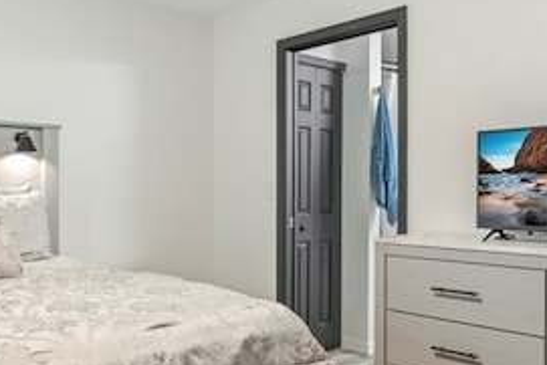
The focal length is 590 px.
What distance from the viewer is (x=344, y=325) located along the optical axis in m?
4.67

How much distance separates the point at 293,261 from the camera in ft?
13.9

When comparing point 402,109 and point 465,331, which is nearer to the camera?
point 465,331

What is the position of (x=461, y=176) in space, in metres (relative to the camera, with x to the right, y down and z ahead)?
(0.95, -0.03, 3.23)

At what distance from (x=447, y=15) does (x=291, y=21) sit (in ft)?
3.76

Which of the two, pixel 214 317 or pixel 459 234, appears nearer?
pixel 214 317

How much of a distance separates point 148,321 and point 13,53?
8.27 ft

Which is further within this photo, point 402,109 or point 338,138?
point 338,138

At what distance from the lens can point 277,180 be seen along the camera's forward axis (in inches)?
165

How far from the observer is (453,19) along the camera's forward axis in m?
3.29

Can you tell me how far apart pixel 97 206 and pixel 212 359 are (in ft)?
8.27

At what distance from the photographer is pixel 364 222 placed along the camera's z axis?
4579 millimetres

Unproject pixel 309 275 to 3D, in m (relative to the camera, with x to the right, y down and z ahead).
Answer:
(0.24, 0.68, 4.41)

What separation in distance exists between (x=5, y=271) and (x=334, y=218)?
106 inches

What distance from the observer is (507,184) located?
9.30 ft

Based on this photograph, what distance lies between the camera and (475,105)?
3205 millimetres

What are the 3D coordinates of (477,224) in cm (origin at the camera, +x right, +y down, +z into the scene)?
(96, 21, 299)

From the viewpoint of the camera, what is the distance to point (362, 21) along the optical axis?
3681mm

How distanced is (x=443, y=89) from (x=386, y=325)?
4.24ft

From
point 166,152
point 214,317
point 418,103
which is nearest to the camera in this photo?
point 214,317

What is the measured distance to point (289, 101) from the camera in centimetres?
418

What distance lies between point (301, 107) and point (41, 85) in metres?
1.81

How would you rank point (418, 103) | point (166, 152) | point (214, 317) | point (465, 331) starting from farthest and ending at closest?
point (166, 152) > point (418, 103) > point (465, 331) > point (214, 317)
